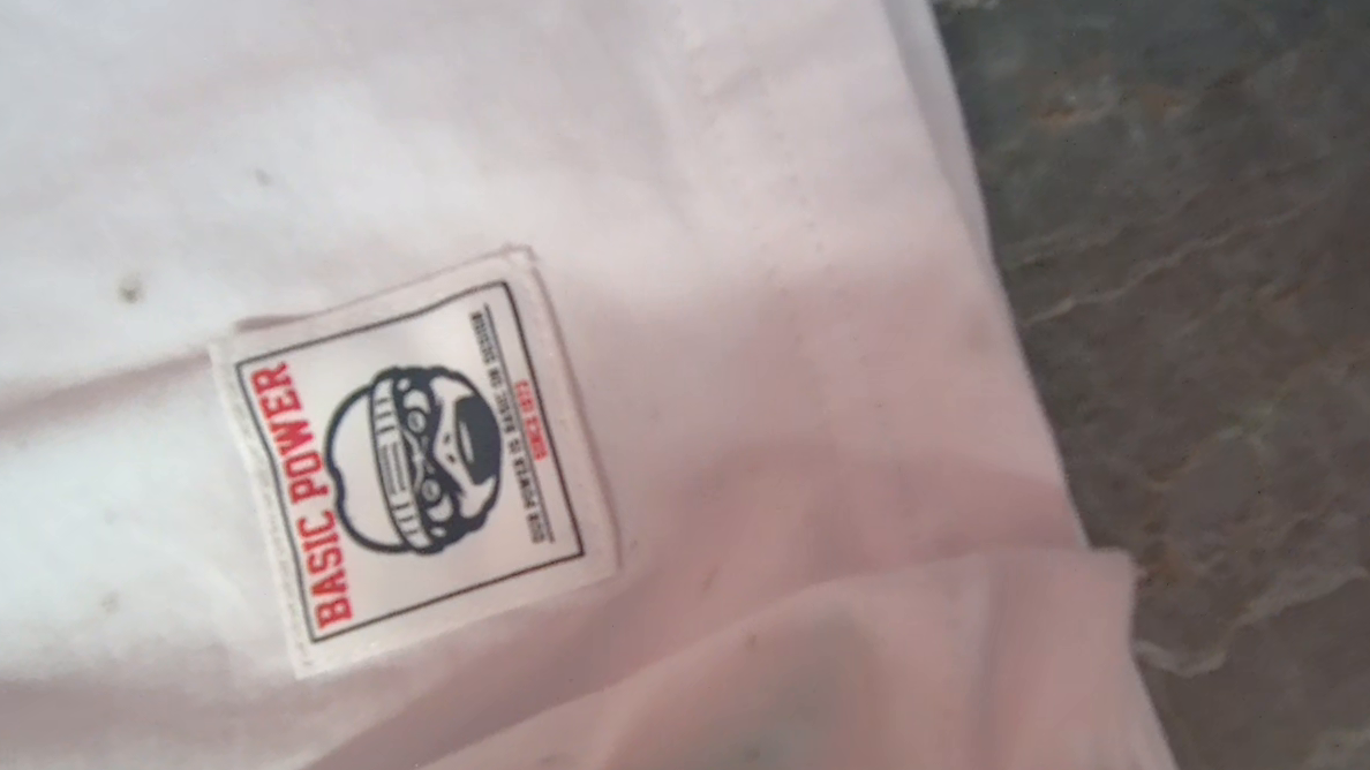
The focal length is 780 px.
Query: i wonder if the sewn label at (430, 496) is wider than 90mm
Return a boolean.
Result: false
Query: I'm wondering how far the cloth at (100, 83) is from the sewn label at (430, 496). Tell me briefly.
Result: Approximately 61mm.
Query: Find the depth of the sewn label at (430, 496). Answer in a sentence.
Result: That's 95mm.
